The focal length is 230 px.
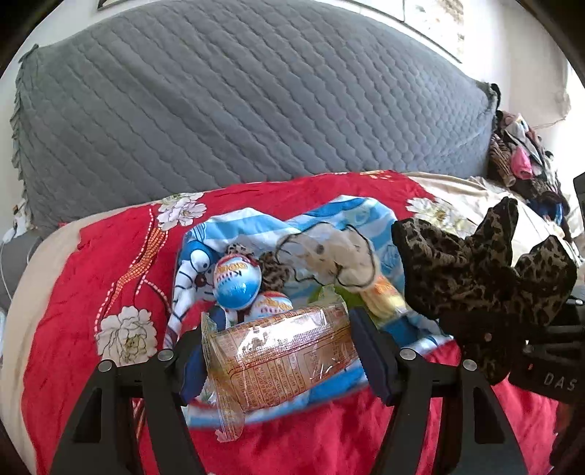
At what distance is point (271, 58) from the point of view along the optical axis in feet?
1.307

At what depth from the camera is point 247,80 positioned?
0.412 metres

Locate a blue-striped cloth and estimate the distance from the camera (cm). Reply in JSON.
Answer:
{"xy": [351, 216], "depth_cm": 32.0}

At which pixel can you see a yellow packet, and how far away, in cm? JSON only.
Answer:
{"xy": [384, 297], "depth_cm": 21.9}

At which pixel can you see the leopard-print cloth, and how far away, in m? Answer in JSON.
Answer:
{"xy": [475, 277], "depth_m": 0.090}

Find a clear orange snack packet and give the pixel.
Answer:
[277, 350]

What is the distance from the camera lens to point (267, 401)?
84mm

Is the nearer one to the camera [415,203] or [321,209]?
[321,209]

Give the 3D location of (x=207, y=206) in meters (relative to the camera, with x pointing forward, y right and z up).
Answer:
(0.415, -0.159, 0.085)

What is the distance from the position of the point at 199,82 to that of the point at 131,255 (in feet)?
1.315

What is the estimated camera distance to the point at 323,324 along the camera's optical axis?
0.109 m

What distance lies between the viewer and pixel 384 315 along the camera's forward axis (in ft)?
0.701

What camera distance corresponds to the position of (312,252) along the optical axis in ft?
0.683

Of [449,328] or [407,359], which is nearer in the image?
[407,359]

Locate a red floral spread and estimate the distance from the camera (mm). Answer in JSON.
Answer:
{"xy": [109, 262], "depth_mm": 271}

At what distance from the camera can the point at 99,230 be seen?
0.317 metres

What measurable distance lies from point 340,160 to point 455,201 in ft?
1.252

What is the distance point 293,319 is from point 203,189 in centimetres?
49.6

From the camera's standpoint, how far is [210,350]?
86 millimetres

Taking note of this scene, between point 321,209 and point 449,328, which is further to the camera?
point 321,209

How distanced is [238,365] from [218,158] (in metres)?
0.508

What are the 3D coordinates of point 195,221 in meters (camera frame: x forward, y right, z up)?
(0.368, -0.163, 0.049)

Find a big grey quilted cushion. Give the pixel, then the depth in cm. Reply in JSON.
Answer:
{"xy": [237, 103], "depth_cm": 43.6}
